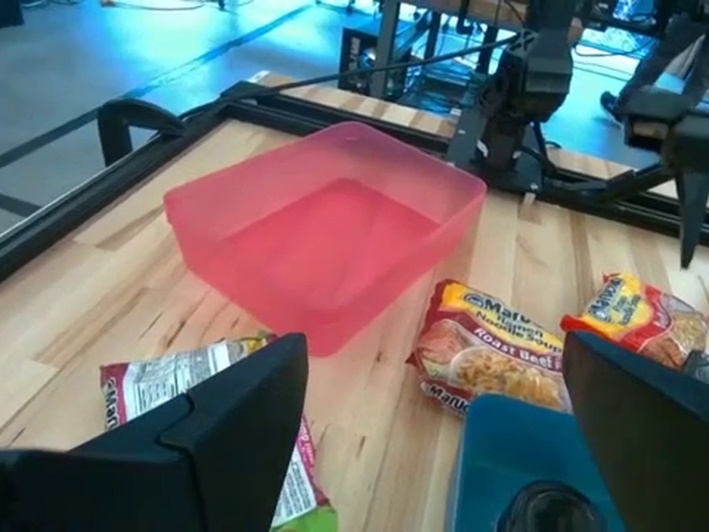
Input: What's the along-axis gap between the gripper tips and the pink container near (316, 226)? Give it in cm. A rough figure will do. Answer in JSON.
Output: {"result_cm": 39}
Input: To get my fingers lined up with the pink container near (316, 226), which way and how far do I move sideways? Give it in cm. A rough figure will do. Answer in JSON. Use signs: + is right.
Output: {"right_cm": -10}
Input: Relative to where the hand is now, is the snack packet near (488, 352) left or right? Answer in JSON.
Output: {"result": "right"}
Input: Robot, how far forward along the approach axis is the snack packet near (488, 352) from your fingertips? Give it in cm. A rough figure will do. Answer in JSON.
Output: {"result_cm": 20}
